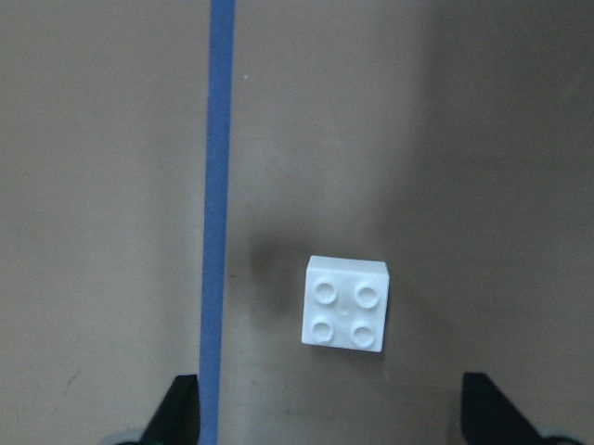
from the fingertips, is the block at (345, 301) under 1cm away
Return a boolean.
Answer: False
